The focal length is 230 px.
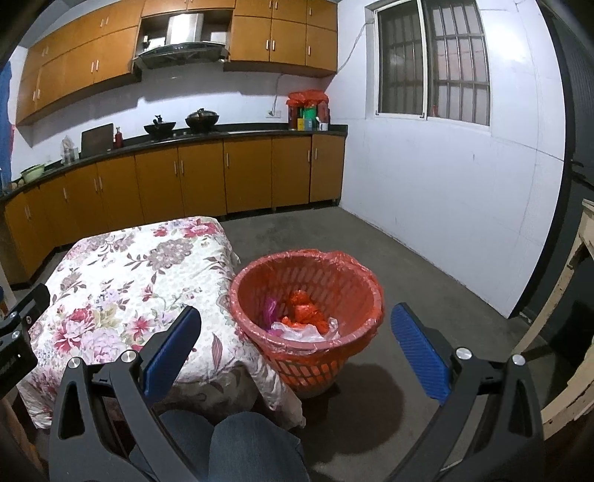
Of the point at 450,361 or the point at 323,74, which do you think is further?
the point at 323,74

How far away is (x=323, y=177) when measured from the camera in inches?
85.64

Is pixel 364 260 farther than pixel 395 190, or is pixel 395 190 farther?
pixel 395 190

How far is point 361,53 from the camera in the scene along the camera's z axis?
152.1 cm

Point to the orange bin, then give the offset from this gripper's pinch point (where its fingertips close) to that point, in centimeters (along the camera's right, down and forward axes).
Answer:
[356,281], offset (12.8, 5.1, 34.6)

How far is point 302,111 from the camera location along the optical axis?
2173 mm

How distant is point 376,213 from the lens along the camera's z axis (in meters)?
1.89

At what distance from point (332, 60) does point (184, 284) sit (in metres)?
2.48

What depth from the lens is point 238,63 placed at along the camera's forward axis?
1.61m

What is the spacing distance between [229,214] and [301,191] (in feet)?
2.33

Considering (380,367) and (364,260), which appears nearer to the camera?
(380,367)

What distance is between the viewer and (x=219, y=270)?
1.519 ft

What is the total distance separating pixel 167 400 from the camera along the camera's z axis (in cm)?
24.1

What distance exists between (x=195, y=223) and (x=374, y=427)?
87.8cm

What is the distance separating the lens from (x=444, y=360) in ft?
0.20

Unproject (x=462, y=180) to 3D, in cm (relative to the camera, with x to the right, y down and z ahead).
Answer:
(100.9, -36.5, 108.6)

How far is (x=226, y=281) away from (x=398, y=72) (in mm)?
2147

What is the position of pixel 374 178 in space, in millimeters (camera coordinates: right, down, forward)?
(672, -533, 1837)
